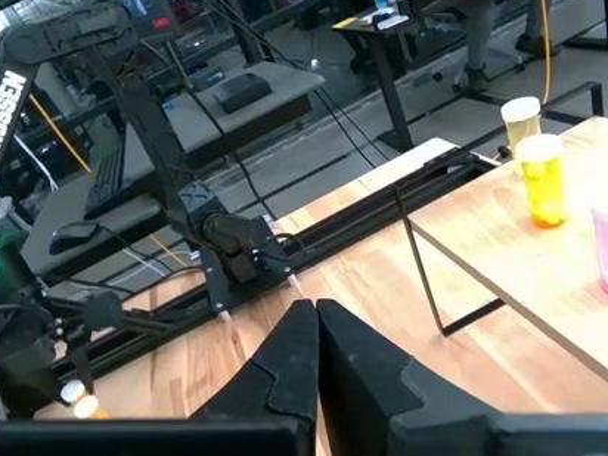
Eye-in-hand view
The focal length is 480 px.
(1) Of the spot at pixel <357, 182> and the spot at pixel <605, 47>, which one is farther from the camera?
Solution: spot at pixel <605, 47>
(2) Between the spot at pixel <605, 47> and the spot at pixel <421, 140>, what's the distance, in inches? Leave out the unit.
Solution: 48.2
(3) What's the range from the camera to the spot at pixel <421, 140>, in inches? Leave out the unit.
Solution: 113.3
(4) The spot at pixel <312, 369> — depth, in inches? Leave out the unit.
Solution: 2.8
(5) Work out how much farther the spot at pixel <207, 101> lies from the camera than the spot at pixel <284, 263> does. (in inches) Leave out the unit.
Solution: 17.4
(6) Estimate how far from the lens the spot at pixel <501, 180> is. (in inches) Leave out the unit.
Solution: 16.4
